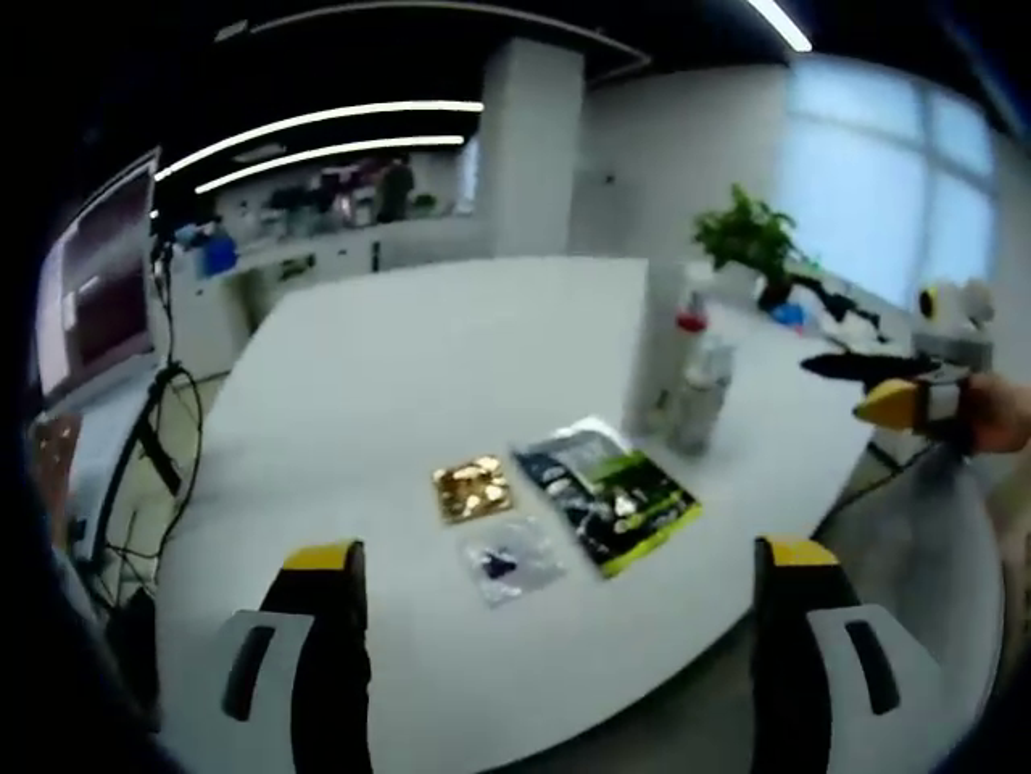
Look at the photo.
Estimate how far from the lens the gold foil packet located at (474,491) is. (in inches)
11.0 inches
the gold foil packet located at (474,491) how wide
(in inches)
2.3 inches
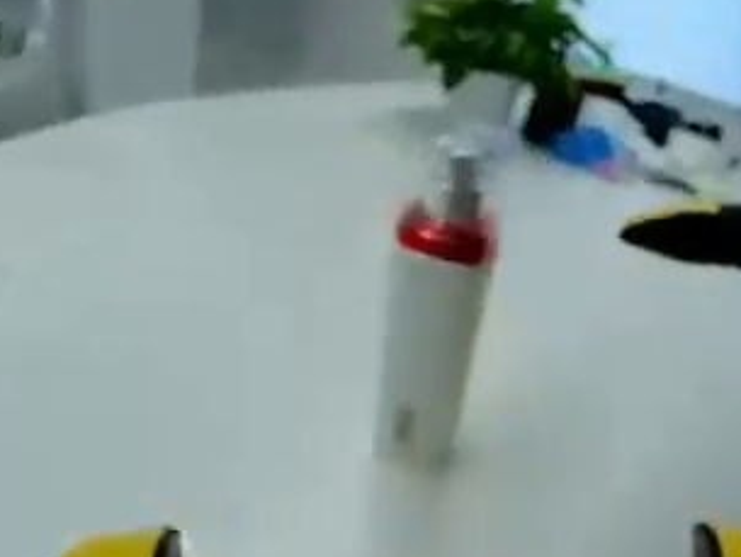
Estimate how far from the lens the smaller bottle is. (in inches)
7.7 inches
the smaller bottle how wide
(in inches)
1.5 inches
